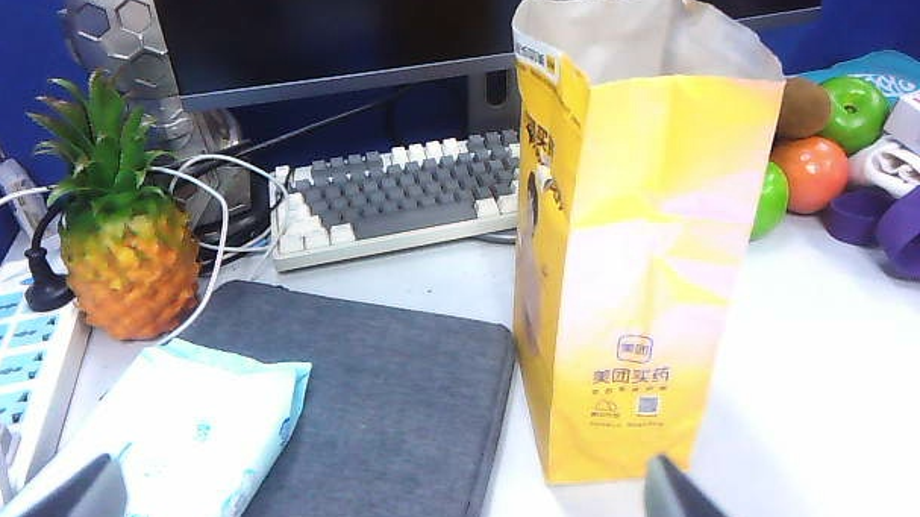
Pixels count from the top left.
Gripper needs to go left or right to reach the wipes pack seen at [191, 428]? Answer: Left.
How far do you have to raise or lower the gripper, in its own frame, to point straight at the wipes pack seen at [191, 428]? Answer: 0.261 m down.
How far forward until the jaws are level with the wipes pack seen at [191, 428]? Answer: 0.239 m.
